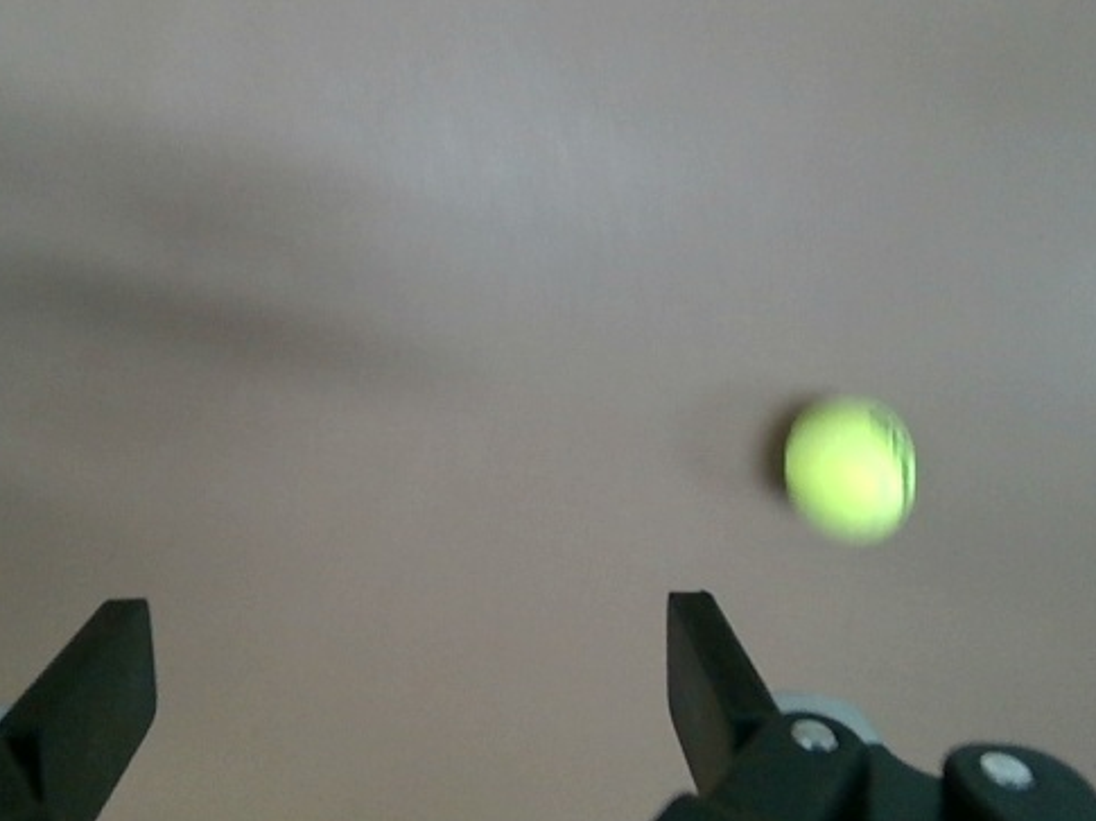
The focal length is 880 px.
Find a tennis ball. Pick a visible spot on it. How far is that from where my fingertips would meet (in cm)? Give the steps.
Where the fingertips would meet: at (411, 607), depth ≈ 16.4 cm
Tennis ball: at (848, 448), depth ≈ 44.9 cm
Ahead = object depth − fingertip depth = 44.9 − 16.4 = 28.5 cm
Right of the fingertips ≈ 20.6 cm
Down from the fingertips ≈ 2.3 cm
Straight-line distance = √(ahead² + right² + down²) = √(28.5² + 20.6² + 2.3²) = 35.2 cm
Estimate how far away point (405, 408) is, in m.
0.467
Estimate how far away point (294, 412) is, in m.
0.460
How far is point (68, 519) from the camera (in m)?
0.454
